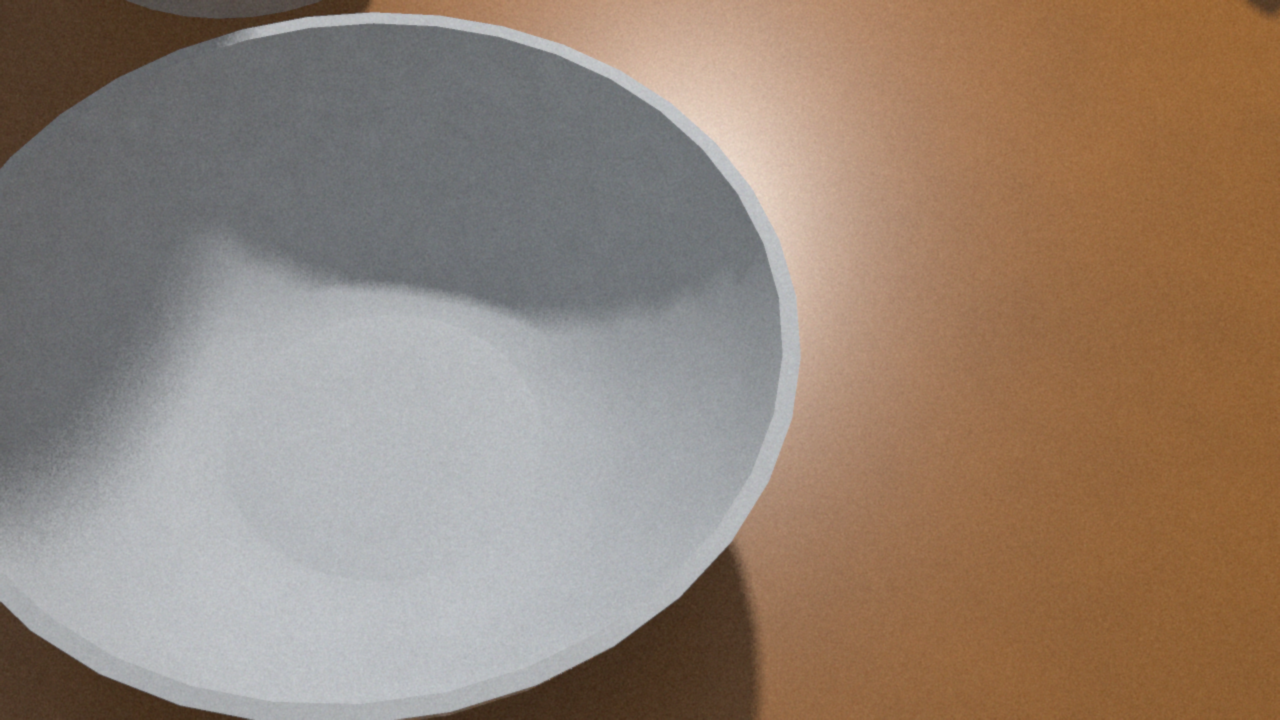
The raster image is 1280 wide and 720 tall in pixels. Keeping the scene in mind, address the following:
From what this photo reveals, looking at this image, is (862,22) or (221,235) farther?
(862,22)

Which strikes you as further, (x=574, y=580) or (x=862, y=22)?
(x=862, y=22)

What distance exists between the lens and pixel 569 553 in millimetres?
268

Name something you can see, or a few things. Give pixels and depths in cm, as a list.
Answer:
- bowl [376, 367]: 29.3 cm

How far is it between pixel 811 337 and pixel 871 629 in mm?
65

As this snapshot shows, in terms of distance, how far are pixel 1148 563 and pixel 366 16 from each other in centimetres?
18.0

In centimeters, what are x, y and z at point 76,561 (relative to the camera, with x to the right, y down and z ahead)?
(-9.1, 3.2, 24.5)

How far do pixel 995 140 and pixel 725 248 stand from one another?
0.326 feet

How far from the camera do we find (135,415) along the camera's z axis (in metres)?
0.277

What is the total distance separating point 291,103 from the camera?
29.5 centimetres

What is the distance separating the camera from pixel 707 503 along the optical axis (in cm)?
25.0

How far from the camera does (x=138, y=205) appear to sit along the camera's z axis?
11.22 inches

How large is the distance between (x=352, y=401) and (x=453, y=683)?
7.3 cm

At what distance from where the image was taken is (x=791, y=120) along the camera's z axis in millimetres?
344

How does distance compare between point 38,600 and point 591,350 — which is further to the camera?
point 591,350

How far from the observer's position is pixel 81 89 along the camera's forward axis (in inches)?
13.23

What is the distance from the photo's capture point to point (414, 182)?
304mm

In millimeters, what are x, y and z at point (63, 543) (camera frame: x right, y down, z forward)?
(-93, 30, 247)
